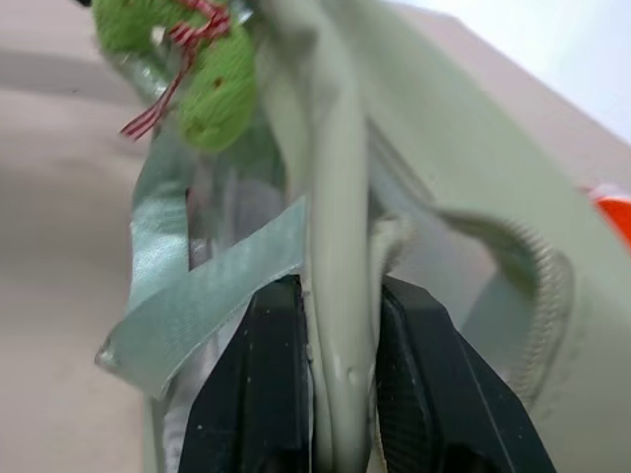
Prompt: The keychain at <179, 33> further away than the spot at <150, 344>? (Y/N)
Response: Y

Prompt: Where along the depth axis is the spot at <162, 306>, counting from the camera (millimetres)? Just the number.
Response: 115

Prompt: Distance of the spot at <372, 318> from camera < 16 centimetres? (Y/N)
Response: Y

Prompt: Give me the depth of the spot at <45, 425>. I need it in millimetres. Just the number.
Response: 189

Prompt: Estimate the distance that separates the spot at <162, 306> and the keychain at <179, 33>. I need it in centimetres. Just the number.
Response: 8.7

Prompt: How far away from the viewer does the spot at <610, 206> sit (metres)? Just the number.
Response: 0.389

